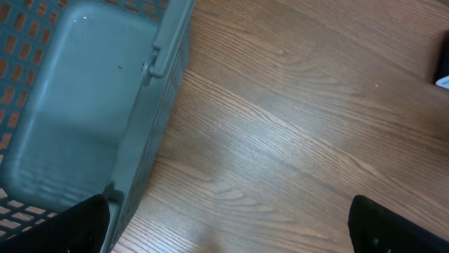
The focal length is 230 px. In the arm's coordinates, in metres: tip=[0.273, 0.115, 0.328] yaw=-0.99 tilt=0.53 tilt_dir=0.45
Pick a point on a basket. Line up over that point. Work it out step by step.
Basket: pixel (94, 53)
Going straight down, the gripper lands at: (211, 156)
Error right in the picture: about -0.216 m
Error up in the picture: about 0.187 m
Picture right, in the arm's axes = (cos(yaw), sin(yaw)) = (cos(-0.99), sin(-0.99)) = (0.549, -0.836)
Picture up, in the arm's axes = (-sin(yaw), cos(yaw)) = (0.836, 0.549)
Move = error right * picture right + error up * picture up = -0.216 * (0.549, -0.836) + 0.187 * (0.836, 0.549) = (0.038, 0.283) m
New position = tip + move = (0.273, 0.115) + (0.038, 0.283) = (0.311, 0.398) m
Distance to move = sqrt(0.038^2 + 0.283^2) = 0.286 m
Lined up before the move (within 0.02 m)? 0.286 >= 0.02, so no
